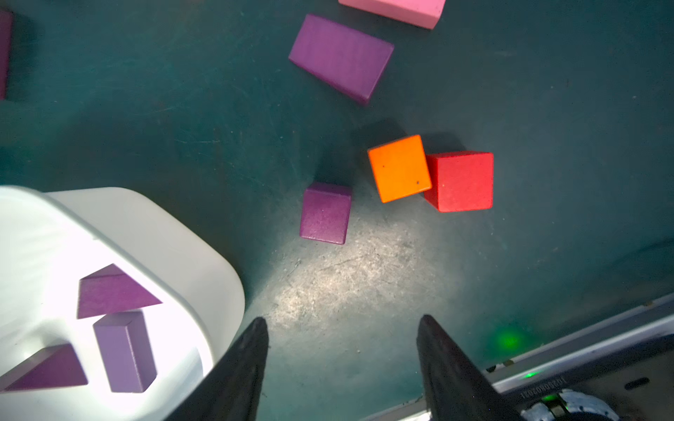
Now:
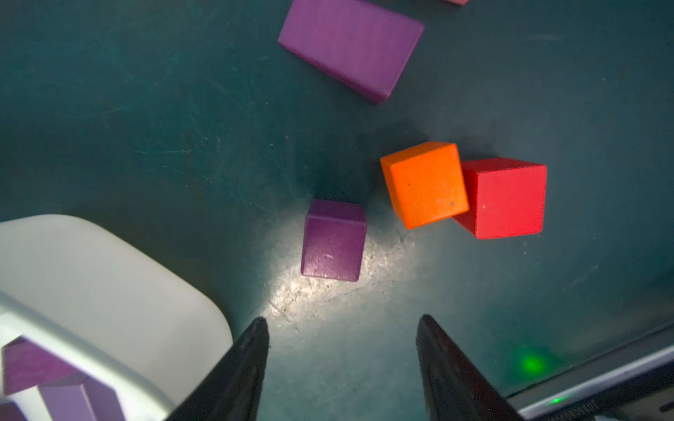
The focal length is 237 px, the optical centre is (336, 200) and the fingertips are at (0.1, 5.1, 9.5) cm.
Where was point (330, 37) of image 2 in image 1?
[327, 55]
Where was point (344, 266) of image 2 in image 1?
[333, 230]
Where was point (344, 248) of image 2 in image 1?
[334, 216]
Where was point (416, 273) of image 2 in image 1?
[398, 247]
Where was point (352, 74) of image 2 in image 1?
[342, 83]
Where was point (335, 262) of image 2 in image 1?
[326, 228]
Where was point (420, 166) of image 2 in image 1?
[392, 151]
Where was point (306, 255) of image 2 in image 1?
[304, 221]
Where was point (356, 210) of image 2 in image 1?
[345, 188]
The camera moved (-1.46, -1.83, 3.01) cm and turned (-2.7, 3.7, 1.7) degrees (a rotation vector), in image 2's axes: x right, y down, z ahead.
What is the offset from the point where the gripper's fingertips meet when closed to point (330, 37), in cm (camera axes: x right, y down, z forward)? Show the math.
Match in image 1: (327, 55)
Lens distortion: small
Corrected for the turn = (327, 55) rotated by (2.7, -3.7, -1.7) degrees = (306, 39)
Shift in x = 306 - 330 = -24 px
Pixels from centre = 306 - 336 = -30 px
Depth = (focal length * move right - pixels from centre * move ahead) / shift = (237 * (-1.46) - (-30) * 3.01) / (-24) = (-346.02 - (-90.3)) / (-24) = -255.72 / (-24) = 10.7 cm
Right of the camera: about -0.3 cm
Down from the camera: about -6.9 cm
Offset = (right, down, depth) - fingertips = (-0.3, -6.9, 10.7) - (0.1, 5.1, 9.5) = (-0.4, -12.0, 1.2) cm
Would closing now pinch that exact spot? no
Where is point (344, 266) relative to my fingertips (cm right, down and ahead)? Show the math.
Match in image 1: (333, 230)
Lens distortion: small
Corrected for the turn = (333, 230) rotated by (2.7, -3.7, -1.7) degrees = (318, 219)
Shift in y = 219 - 266 = -47 px
Pixels from centre = 219 - 200 = 19 px
Depth = (focal length * move down - pixels from centre * move ahead) / shift = (237 * (-1.83) - 19 * 3.01) / (-47) = (-433.71 - 57.19) / (-47) = -490.9 / (-47) = 10.4 cm
Right of the camera: about 0.3 cm
Down from the camera: about 2.7 cm
Offset = (right, down, depth) - fingertips = (0.3, 2.7, 10.4) - (0.1, 5.1, 9.5) = (0.2, -2.4, 0.9) cm
Would closing now pinch that exact spot? no
